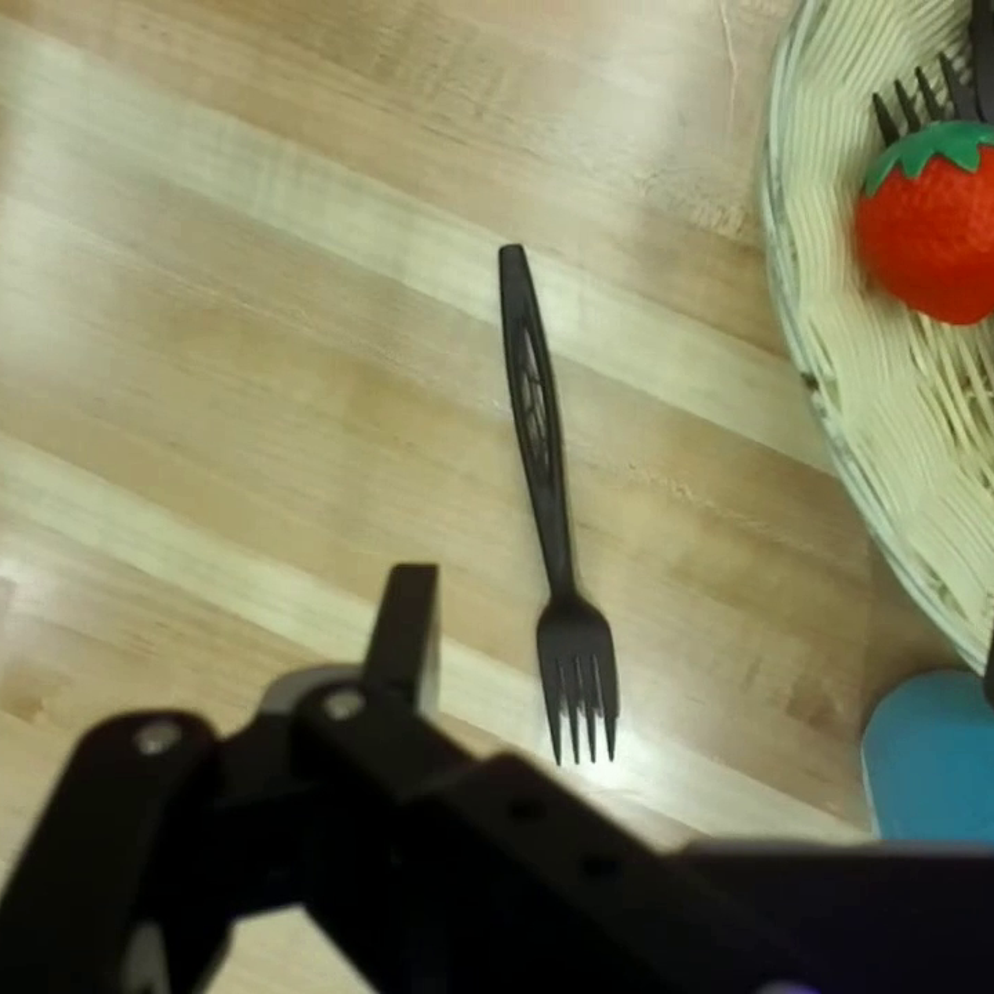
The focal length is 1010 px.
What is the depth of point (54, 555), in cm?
36.8
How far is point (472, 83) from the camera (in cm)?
30.5
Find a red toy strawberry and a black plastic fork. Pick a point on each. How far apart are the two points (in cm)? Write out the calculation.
Red toy strawberry: pixel (956, 228), depth ~ 24.4 cm
Black plastic fork: pixel (576, 641), depth ~ 33.7 cm
Difference in the image plane ~ 14.3 cm
Depth difference = 33.7 - 24.4 = 9.3 cm
Straight-line distance = sqrt(difference in the image plane**2 + depth difference**2) = sqrt(14.3**2 + 9.3**2) = 17.1 cm
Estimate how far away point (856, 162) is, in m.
0.28
